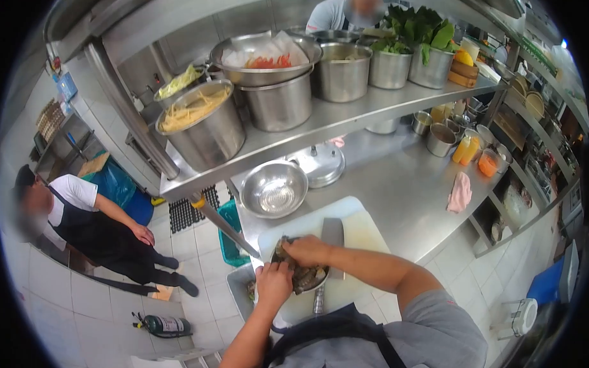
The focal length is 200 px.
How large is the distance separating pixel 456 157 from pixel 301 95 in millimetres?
945

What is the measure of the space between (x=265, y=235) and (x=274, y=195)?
0.585ft

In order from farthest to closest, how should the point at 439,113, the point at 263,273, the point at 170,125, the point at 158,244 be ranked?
1. the point at 158,244
2. the point at 439,113
3. the point at 263,273
4. the point at 170,125

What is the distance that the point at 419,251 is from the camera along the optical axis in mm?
591

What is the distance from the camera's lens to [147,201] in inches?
68.38

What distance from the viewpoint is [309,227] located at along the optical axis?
65.6 centimetres

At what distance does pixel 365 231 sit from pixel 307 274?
24.5 cm

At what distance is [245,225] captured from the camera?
728 millimetres

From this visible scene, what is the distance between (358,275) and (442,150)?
783mm

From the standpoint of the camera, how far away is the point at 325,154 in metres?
0.826

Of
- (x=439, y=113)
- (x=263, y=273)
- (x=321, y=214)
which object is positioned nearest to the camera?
(x=263, y=273)

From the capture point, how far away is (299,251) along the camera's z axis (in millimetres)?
492

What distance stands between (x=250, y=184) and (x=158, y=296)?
1.761 meters

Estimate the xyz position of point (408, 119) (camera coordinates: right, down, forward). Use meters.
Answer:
(0.658, -0.369, 0.953)

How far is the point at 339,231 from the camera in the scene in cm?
63.5

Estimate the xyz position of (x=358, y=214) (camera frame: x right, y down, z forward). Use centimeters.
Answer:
(22.9, 11.1, 66.7)

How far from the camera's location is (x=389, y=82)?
334 mm

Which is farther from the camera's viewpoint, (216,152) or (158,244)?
(158,244)

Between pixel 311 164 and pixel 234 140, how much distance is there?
1.894ft

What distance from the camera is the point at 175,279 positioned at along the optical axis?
146.6 cm

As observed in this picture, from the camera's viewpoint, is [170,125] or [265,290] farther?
[265,290]

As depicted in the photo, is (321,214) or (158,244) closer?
(321,214)

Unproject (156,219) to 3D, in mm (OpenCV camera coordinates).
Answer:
(-1574, 416, 1806)
